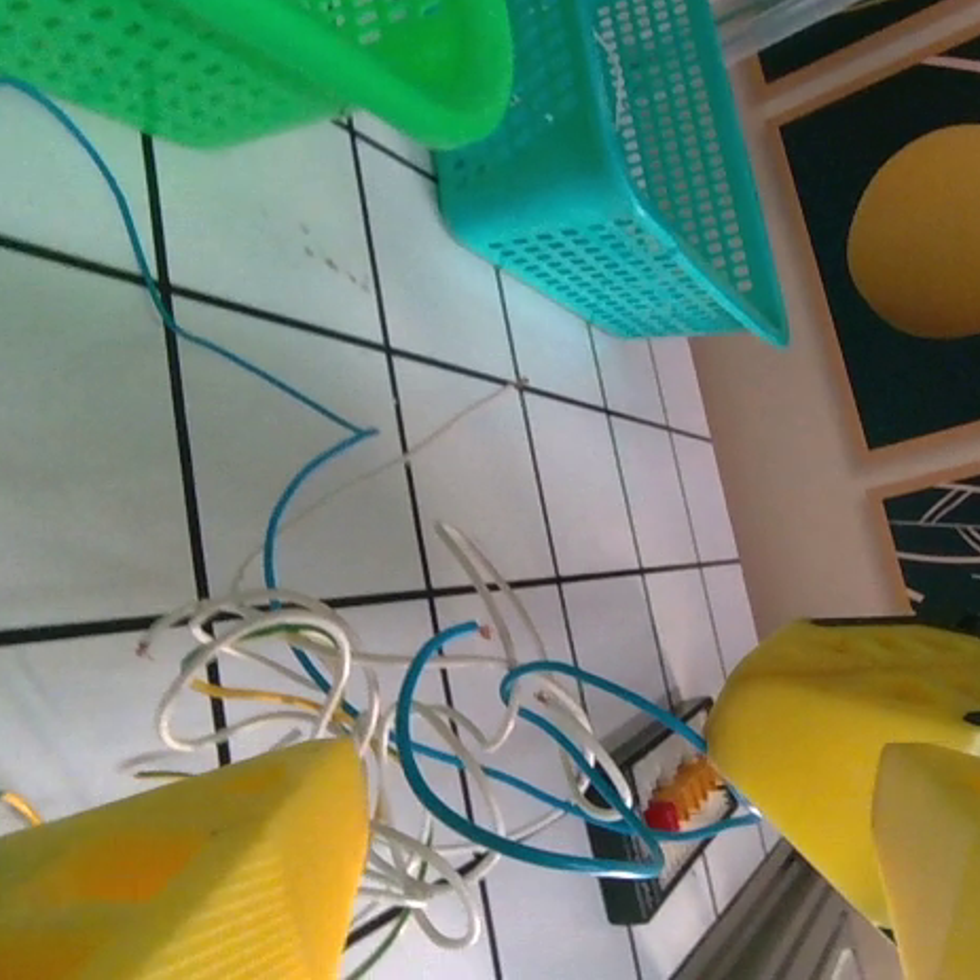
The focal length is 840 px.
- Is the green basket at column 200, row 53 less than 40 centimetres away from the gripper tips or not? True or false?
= true
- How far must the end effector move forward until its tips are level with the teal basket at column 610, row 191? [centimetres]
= 28.2
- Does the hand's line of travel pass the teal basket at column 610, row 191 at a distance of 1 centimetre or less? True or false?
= false
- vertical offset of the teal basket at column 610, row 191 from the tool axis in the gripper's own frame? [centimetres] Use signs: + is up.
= 2.6
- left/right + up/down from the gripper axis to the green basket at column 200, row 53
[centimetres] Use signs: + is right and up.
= [-10.2, 7.5]
